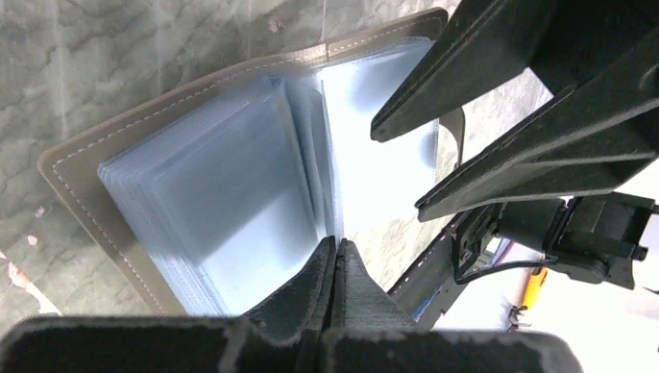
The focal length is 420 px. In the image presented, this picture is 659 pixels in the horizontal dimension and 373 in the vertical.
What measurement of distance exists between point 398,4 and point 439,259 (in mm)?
244

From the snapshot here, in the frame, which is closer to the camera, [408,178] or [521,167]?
[521,167]

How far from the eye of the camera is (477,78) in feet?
0.512

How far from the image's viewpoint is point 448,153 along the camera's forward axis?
324mm

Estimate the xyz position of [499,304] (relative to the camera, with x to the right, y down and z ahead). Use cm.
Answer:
(29.0, 20.1, 68.4)

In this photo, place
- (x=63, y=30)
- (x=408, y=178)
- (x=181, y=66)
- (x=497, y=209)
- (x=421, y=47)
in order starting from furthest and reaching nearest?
(x=497, y=209) > (x=408, y=178) > (x=421, y=47) > (x=181, y=66) > (x=63, y=30)

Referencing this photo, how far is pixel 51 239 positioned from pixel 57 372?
0.397 ft

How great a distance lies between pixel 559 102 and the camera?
4.47 inches

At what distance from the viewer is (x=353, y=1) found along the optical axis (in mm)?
196

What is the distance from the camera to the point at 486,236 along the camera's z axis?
0.427 m

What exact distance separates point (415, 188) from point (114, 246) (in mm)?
138

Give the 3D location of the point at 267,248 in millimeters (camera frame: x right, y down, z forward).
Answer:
(-23, 23, 158)

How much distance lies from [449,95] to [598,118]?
0.059 metres

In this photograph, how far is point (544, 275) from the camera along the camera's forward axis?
0.835 metres

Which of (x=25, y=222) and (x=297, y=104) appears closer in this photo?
(x=25, y=222)

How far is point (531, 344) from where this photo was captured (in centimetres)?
3.2

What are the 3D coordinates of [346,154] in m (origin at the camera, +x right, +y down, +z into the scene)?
(0.008, -0.014, 0.182)

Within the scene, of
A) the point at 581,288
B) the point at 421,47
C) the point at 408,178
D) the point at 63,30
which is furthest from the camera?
the point at 581,288

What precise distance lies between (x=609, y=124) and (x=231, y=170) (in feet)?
0.371

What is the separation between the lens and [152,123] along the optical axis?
0.470 ft

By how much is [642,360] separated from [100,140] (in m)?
1.327

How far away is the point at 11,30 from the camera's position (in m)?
0.111
